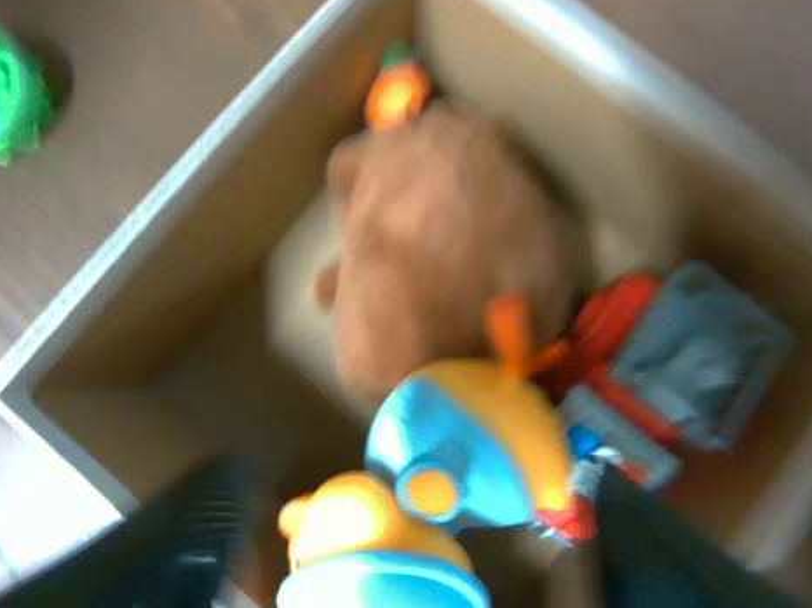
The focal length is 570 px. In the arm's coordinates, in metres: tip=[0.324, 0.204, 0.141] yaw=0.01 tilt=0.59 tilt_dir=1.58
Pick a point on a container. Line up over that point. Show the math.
Container: at (164, 370)
Where the gripper would land: (405, 469)
Error right in the picture ~ -0.100 m
Error up in the picture ~ 0.024 m
Picture right, in the arm's axes = (cos(yaw), sin(yaw)) = (cos(0.01), sin(0.01)) = (1.000, 0.010)
Picture up, in the arm's axes = (-sin(yaw), cos(yaw)) = (-0.010, 1.000)
Move = error right * picture right + error up * picture up = -0.100 * (1.000, 0.010) + 0.024 * (-0.010, 1.000) = (-0.100, 0.023) m
Goal = tip + move = (0.324, 0.204) + (-0.100, 0.023) = (0.224, 0.227) m
Length of the move = sqrt((-0.100)**2 + 0.023**2) = 0.103 m
Lined up to begin with (within 0.02 m)? 0.103 >= 0.02, so no
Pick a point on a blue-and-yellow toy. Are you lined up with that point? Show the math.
Blue-and-yellow toy: at (467, 452)
Where the gripper would land: (405, 469)
Error right in the picture ~ 0.015 m
Error up in the picture ~ 0.003 m
Picture right, in the arm's axes = (cos(yaw), sin(yaw)) = (cos(0.01), sin(0.01)) = (1.000, 0.010)
Picture up, in the arm's axes = (-sin(yaw), cos(yaw)) = (-0.010, 1.000)
Move = error right * picture right + error up * picture up = 0.015 * (1.000, 0.010) + 0.003 * (-0.010, 1.000) = (0.015, 0.003) m
Goal = tip + move = (0.324, 0.204) + (0.015, 0.003) = (0.339, 0.207) m
Length of the move = sqrt(0.015**2 + 0.003**2) = 0.015 m
Lined up (within 0.02 m)? 0.015 < 0.02, so yes
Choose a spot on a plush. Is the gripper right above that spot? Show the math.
Plush: at (452, 222)
Where the gripper would land: (405, 469)
Error right in the picture ~ 0.013 m
Error up in the picture ~ 0.067 m
Picture right, in the arm's axes = (cos(yaw), sin(yaw)) = (cos(0.01), sin(0.01)) = (1.000, 0.010)
Picture up, in the arm's axes = (-sin(yaw), cos(yaw)) = (-0.010, 1.000)
Move = error right * picture right + error up * picture up = 0.013 * (1.000, 0.010) + 0.067 * (-0.010, 1.000) = (0.012, 0.067) m
Goal = tip + move = (0.324, 0.204) + (0.012, 0.067) = (0.336, 0.271) m
Length of the move = sqrt(0.012**2 + 0.067**2) = 0.068 m
Lined up (within 0.02 m)? 0.068 >= 0.02, so no
